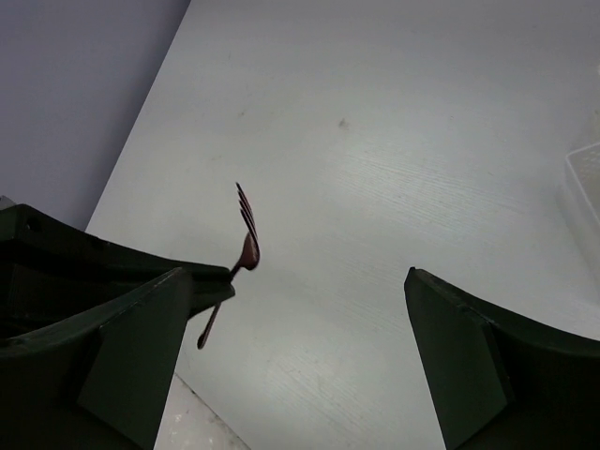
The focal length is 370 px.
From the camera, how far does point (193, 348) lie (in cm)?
55.3

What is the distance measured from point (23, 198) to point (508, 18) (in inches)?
33.33

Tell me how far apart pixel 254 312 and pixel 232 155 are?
0.846ft

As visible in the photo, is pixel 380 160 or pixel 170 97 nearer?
pixel 380 160

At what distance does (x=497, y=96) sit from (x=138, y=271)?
416 mm

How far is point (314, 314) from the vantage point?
18.39 inches

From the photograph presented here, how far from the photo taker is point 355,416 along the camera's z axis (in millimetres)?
413

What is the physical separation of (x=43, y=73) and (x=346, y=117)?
0.559 metres

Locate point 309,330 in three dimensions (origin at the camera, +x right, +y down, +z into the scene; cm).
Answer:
(1.7, 13.5, 46.6)

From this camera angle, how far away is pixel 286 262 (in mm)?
506

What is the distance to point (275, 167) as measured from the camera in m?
0.554

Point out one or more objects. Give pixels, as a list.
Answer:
- fork (249, 255)

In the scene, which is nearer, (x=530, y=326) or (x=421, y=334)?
(x=530, y=326)

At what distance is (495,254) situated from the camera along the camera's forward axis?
38.0 cm

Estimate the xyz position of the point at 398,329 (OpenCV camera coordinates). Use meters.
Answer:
(0.114, 0.118, 0.412)

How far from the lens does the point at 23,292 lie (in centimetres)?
15.5

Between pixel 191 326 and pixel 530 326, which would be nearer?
pixel 530 326

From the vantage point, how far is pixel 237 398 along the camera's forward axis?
495 millimetres
